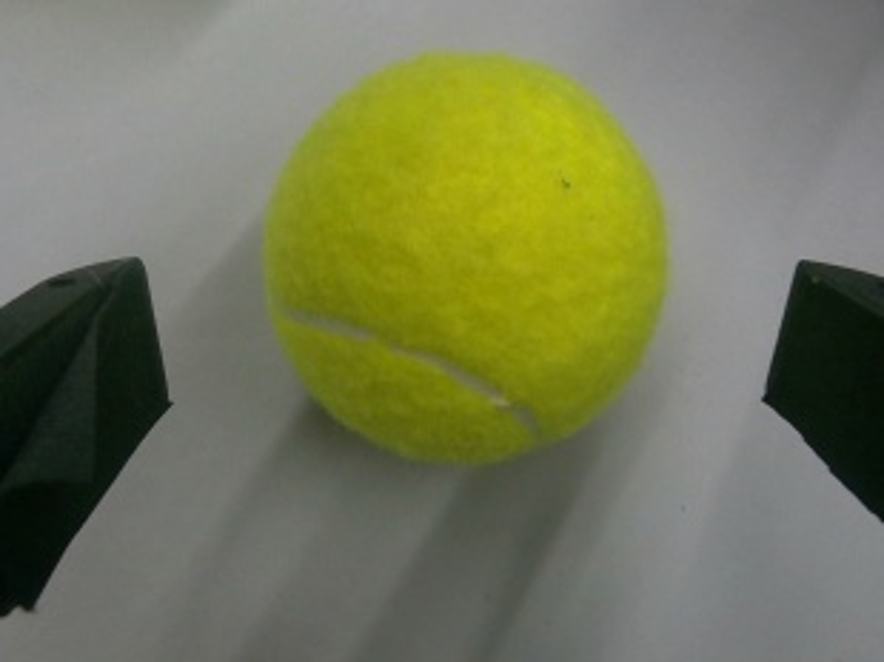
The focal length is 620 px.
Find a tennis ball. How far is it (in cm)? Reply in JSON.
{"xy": [466, 232], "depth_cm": 7.4}
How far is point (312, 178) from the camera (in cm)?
8.4
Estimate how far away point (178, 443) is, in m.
0.12
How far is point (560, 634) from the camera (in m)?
0.12
